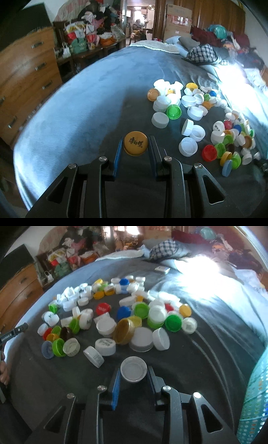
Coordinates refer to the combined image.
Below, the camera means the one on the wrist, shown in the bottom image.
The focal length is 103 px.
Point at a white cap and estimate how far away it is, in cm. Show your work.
Position in the image: (133, 371)
Opposite edges: (124, 359), (142, 379)
Span in the image = sqrt((142 - 124)**2 + (379 - 359)**2) = 27 px
Actual span ~ 3.0 cm
Depth = focal length * actual span / span in the image = 103 * 3.0 / 27 = 11.4 cm
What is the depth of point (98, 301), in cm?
24.0
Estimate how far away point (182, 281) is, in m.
0.32
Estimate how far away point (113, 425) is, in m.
0.09
